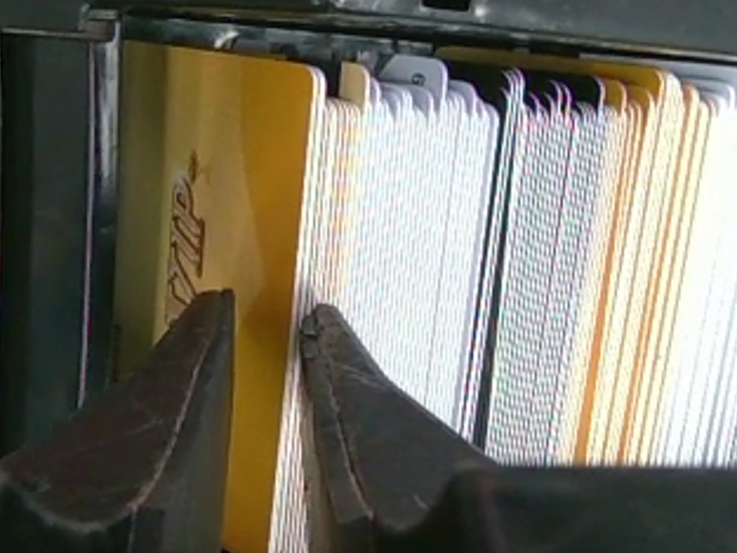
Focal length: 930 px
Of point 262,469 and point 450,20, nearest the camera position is point 450,20.
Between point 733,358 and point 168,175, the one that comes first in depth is point 168,175.
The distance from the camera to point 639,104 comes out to 0.150 m.
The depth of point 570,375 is 0.161 m.
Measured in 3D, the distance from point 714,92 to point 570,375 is 0.052 m.
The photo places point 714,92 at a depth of 0.156 m.
